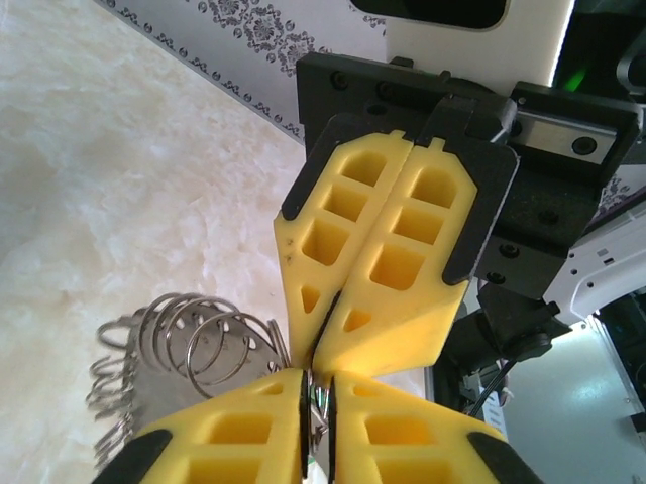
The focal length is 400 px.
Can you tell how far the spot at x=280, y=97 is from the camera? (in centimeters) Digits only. 64.7
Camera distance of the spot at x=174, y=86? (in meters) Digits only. 0.500
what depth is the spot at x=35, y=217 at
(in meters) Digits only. 0.305
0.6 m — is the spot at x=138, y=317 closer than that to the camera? Yes.
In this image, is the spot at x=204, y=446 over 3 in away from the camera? No.
